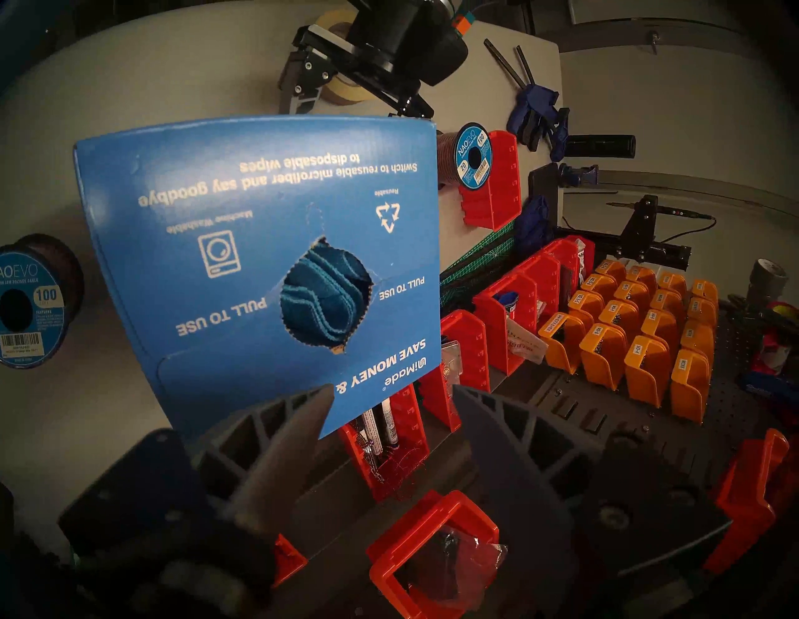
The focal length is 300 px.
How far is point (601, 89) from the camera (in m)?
1.67
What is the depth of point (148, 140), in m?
0.10
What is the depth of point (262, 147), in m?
0.12
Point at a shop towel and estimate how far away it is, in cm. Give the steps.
Pixel: (326, 294)
Opposite edges: (297, 339), (351, 253)
Span in the image = √((351 − 297)² + (339 − 253)²) = 102 px
True span ≈ 5.4 cm
Distance from the camera = focal length × true span ÷ span in the image = 300 × 5.4 ÷ 102 = 15.9 cm
